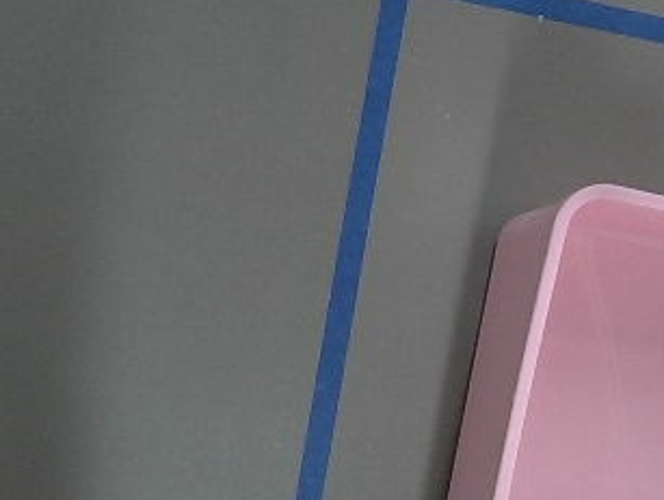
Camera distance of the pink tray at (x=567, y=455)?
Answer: 39 centimeters
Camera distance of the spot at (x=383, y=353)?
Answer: 38 centimeters
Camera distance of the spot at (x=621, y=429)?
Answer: 39 centimeters
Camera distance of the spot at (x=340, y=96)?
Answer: 38 centimeters
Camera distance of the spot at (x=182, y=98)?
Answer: 37 centimeters
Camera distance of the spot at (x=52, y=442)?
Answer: 38 centimeters
